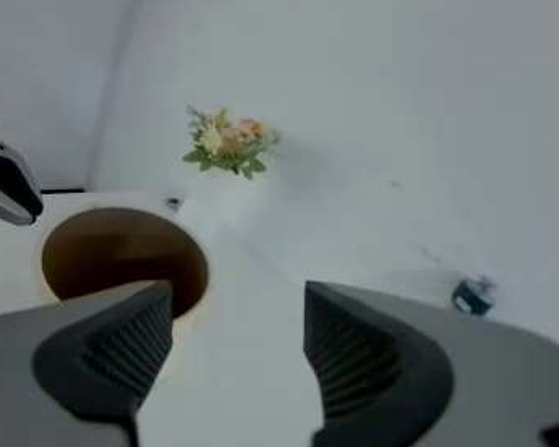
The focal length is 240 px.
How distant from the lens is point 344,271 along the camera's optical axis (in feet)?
1.731

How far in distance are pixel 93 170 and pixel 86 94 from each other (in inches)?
19.35

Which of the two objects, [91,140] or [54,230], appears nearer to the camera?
[54,230]

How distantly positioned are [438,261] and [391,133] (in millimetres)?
246

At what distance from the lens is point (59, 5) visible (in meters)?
0.596

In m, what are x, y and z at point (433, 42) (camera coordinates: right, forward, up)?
(0.297, 0.340, 0.304)

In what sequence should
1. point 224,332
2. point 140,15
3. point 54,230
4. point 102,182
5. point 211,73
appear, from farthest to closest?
point 102,182, point 140,15, point 211,73, point 224,332, point 54,230

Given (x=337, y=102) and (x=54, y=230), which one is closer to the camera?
(x=54, y=230)

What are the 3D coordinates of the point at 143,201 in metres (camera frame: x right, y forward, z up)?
(-0.366, 0.598, 0.047)

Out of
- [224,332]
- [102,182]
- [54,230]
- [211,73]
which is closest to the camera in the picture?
[54,230]

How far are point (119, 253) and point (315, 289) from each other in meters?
0.309

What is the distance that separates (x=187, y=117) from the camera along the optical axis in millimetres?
712

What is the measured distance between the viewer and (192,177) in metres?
0.740

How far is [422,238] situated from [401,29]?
15.45 inches

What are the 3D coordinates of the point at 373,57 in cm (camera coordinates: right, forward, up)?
(19.8, 40.2, 31.2)

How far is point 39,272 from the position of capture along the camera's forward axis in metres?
0.145

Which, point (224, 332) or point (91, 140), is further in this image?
point (91, 140)

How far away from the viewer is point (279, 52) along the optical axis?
0.501 metres

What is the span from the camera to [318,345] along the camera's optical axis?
9.9 cm

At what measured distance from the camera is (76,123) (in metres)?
1.068

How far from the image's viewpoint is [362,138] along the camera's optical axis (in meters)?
0.454

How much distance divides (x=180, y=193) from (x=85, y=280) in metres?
0.471

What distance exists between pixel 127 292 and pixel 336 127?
1.597ft
